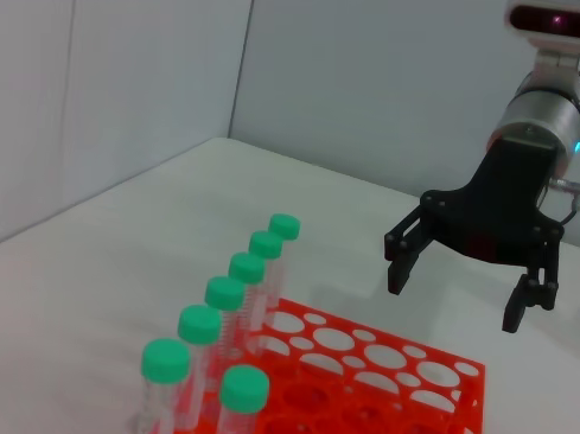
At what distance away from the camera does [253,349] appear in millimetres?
458

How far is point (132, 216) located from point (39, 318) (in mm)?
200

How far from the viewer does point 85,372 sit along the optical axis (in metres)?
0.479

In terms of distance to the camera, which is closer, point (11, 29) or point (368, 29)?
point (11, 29)

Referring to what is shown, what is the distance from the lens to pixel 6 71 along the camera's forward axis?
0.546 meters

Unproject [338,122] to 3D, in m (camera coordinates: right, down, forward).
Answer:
(0.064, -0.125, 0.956)

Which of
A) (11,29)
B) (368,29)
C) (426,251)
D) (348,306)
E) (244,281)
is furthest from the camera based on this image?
(368,29)

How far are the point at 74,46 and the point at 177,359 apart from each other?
1.269ft

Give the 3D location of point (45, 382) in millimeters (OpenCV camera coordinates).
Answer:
(-154, 105, 463)

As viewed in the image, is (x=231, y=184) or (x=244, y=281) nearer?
(x=244, y=281)

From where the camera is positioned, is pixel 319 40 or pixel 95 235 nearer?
pixel 95 235

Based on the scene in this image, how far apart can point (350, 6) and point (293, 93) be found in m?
0.132

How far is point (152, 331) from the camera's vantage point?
1.765 ft

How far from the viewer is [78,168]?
2.242 ft

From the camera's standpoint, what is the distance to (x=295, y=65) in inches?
37.20

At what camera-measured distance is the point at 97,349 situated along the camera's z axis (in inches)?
19.89

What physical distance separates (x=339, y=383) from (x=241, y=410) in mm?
148

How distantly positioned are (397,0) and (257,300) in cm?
56.5

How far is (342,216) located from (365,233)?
44mm

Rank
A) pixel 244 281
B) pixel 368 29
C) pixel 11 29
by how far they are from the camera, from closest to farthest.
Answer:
pixel 244 281, pixel 11 29, pixel 368 29

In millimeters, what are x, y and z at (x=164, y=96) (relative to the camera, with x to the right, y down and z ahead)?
(-137, -132, 795)

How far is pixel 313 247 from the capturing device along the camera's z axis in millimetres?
738

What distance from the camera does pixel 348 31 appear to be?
0.913 meters
